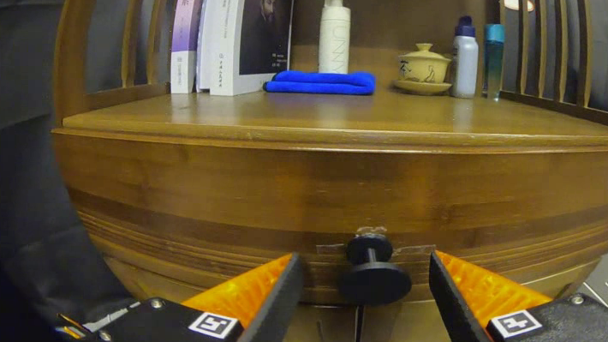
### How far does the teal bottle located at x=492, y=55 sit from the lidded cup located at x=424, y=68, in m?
Approx. 0.14 metres

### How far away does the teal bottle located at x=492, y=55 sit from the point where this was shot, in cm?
Approx. 32 centimetres

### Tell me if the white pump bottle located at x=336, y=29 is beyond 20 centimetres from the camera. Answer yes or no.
Yes

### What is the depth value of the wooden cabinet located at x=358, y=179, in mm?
Approx. 137 millimetres

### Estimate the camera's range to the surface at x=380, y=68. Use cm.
Approx. 43 centimetres

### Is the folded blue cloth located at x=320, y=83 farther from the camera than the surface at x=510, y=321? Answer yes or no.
Yes

